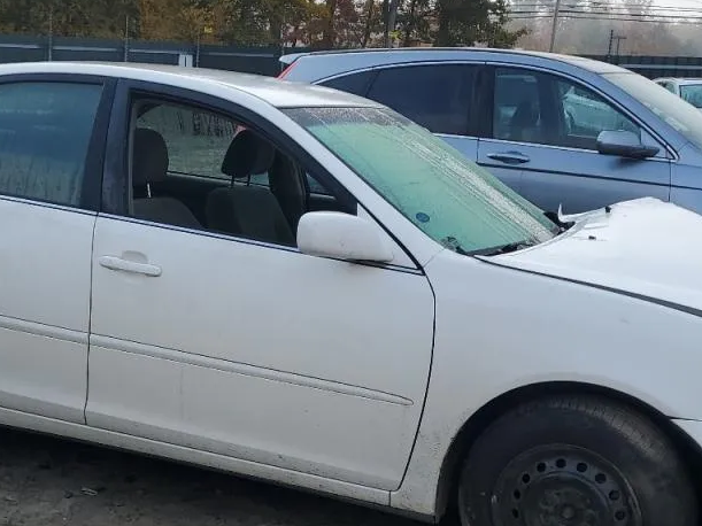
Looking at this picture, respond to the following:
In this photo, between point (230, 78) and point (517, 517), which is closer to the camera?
point (517, 517)

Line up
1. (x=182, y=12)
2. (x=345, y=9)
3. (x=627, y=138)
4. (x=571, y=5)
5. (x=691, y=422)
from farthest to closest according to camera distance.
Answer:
(x=571, y=5) → (x=345, y=9) → (x=182, y=12) → (x=627, y=138) → (x=691, y=422)

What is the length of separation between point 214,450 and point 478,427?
0.94m

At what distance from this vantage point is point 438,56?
8049 millimetres

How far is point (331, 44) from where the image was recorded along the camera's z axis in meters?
46.8

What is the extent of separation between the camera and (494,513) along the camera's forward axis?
12.9ft

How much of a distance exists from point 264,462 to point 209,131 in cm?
123

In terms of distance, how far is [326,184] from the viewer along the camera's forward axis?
4200 mm

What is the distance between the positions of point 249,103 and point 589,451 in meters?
1.71

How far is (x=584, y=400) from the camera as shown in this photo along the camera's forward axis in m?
3.82

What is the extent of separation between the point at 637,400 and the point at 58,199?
2155mm

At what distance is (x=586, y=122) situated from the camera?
7.60 m

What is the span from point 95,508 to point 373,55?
4.48 metres

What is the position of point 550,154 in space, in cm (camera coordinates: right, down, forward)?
(119, -64, 758)

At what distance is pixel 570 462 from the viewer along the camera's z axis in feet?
12.5

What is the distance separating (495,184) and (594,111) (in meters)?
2.83

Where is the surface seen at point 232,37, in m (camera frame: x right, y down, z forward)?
(-4.21, -7.93, 44.34)

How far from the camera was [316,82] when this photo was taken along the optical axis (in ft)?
27.1

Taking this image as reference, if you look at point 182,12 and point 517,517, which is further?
point 182,12

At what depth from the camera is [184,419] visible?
14.0 ft

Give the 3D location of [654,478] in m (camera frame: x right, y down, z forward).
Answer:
(0.90, 0.64, 3.70)

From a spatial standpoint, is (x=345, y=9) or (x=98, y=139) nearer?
(x=98, y=139)

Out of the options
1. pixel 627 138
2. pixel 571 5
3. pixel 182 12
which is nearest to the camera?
pixel 627 138
